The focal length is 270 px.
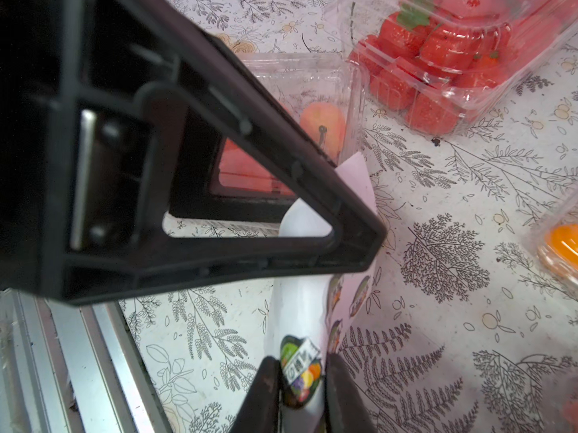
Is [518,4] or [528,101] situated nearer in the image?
[518,4]

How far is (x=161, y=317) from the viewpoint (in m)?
0.207

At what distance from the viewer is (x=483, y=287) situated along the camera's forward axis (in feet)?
0.582

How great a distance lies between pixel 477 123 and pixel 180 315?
29.2 cm

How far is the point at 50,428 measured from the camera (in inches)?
7.43

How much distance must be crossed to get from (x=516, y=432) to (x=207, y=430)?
182 millimetres

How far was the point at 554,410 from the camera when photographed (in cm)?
14.5

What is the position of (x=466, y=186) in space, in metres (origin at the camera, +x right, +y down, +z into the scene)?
(0.144, -0.023, 0.211)

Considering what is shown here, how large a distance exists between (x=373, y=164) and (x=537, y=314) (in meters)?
0.150

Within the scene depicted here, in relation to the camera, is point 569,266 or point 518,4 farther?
point 518,4

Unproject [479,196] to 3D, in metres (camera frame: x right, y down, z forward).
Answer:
(0.151, -0.015, 0.206)

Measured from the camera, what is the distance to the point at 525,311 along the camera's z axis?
16.7 centimetres

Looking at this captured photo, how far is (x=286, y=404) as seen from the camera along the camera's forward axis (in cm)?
8.2

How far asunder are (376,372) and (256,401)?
12.4cm

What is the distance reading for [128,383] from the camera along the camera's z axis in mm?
191

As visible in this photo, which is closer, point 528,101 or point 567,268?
point 567,268

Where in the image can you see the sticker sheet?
[296,304]

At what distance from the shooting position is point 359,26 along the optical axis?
24.5cm
